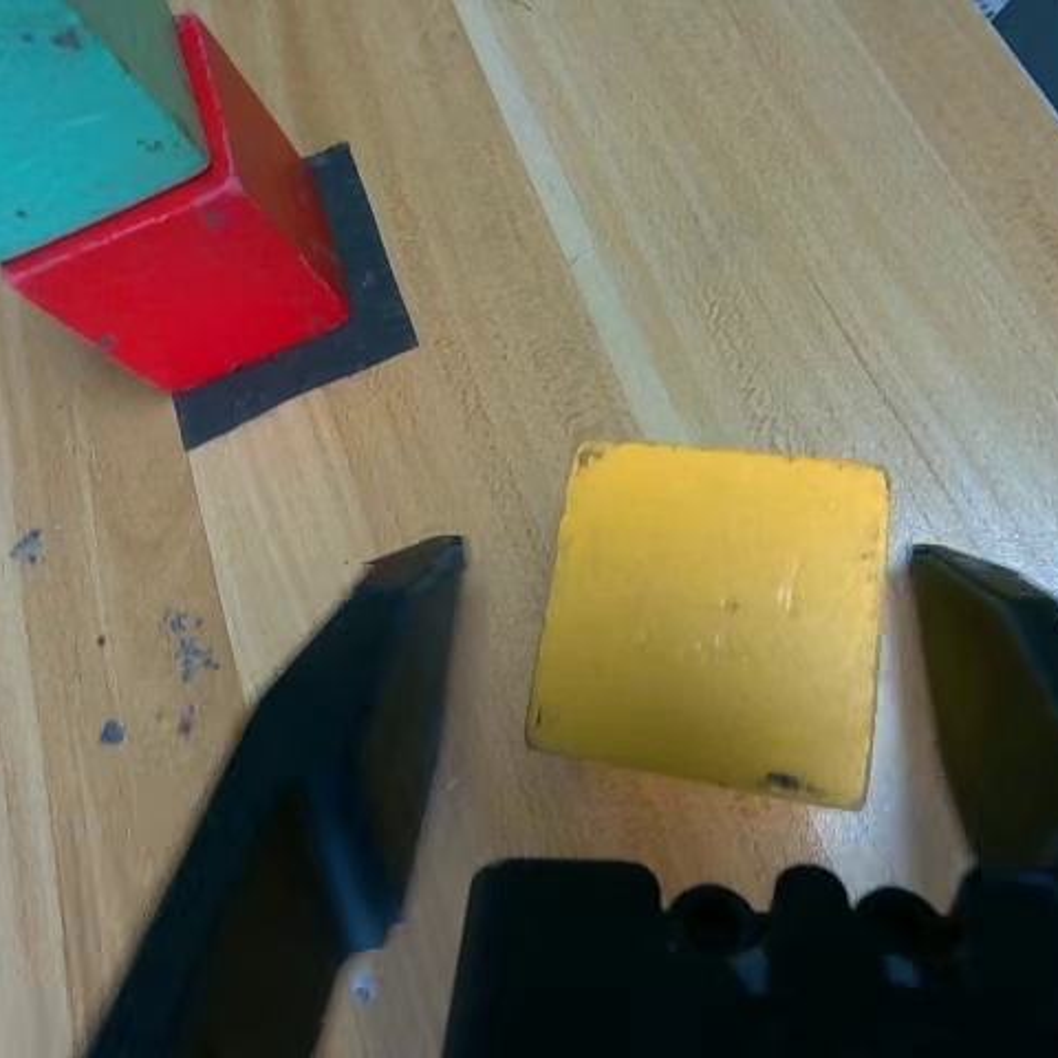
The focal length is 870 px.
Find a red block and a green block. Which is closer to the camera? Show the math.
Red block: at (217, 274), depth ≈ 14.4 cm
Green block: at (60, 104), depth ≈ 11.3 cm
Depths: 11.3 < 14.4
Answer: green block
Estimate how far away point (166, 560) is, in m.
0.157
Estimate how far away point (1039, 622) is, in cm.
9.6
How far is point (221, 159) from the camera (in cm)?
13.1
